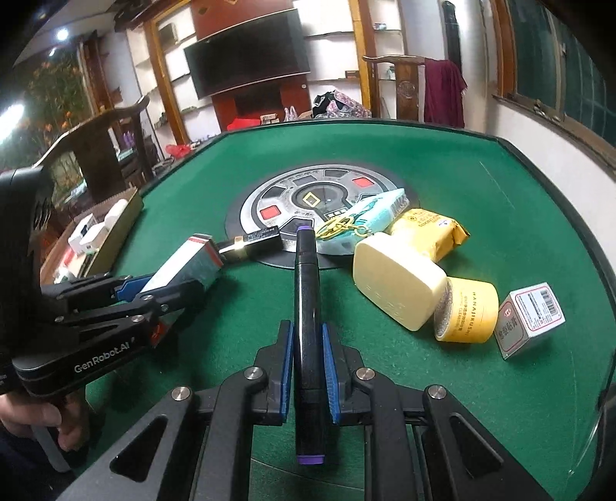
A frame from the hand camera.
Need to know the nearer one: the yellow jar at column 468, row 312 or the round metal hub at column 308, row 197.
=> It's the yellow jar.
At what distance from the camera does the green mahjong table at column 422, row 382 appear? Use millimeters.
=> That's 118 millimeters.
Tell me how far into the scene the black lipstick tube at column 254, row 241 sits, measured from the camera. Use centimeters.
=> The black lipstick tube at column 254, row 241 sits about 20.8 centimeters away.
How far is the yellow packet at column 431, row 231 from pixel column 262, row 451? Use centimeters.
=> approx 18.4 centimeters
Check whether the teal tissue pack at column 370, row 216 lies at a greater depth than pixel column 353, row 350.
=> Yes.
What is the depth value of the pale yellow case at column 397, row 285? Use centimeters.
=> Maybe 13.4 centimeters.
